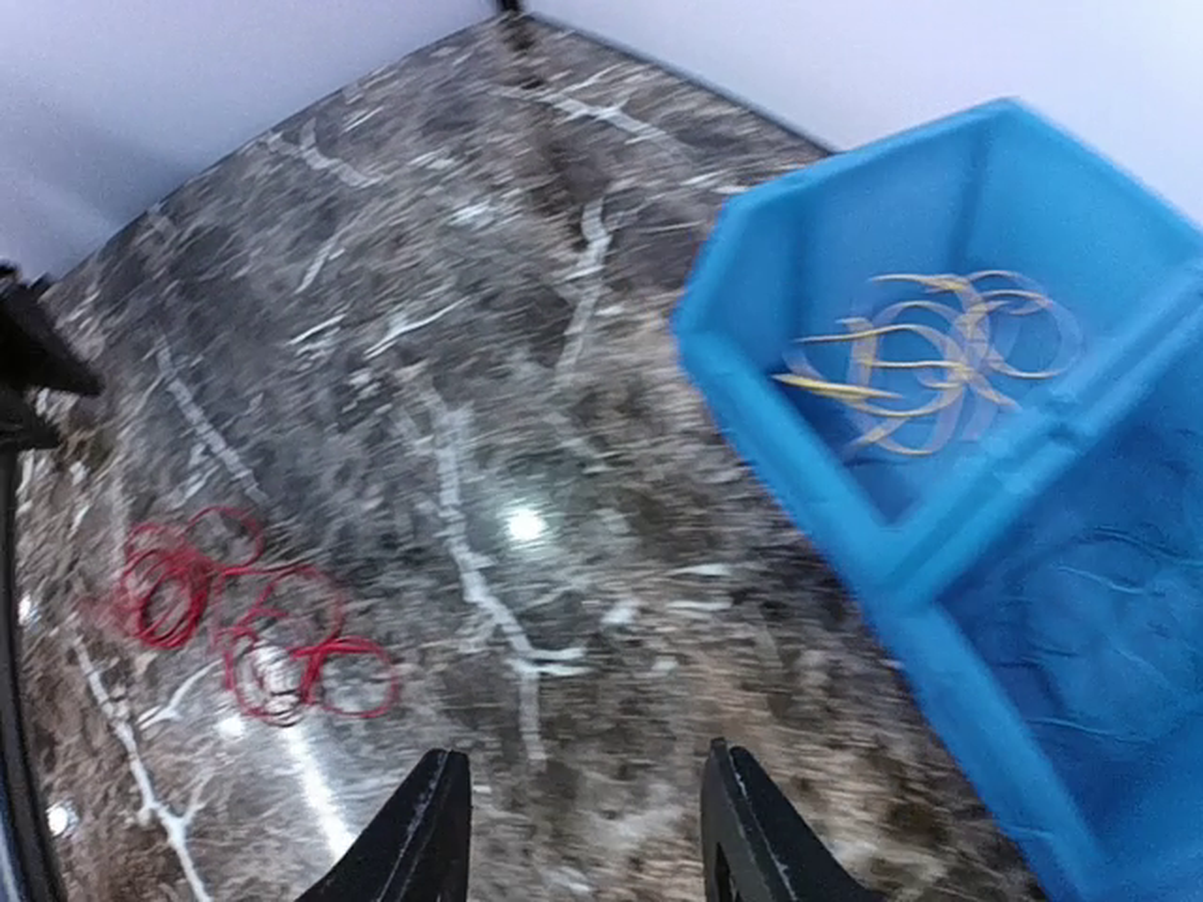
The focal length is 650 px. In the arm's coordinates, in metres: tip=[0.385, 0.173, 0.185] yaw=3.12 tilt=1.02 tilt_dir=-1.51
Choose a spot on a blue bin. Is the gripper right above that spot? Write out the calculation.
Blue bin: at (984, 188)
Where the gripper would land: (645, 803)
Gap right in the picture ≈ 0.217 m
Gap up in the picture ≈ 0.283 m
Picture right, in the arm's axes = (cos(yaw), sin(yaw)) = (cos(3.12), sin(3.12)) = (-1.000, 0.022)
Picture up, in the arm's axes = (-sin(yaw), cos(yaw)) = (-0.022, -1.000)
Move = gap right · picture right + gap up · picture up = 0.217 · (-1.000, 0.022) + 0.283 · (-0.022, -1.000) = (-0.223, -0.278) m
New position = tip + move = (0.385, 0.173) + (-0.223, -0.278) = (0.162, -0.105) m
Distance to move = √((-0.223)² + (-0.278)²) = 0.356 m
Lined up (within 0.02 m)? 0.356 ≥ 0.02, so no
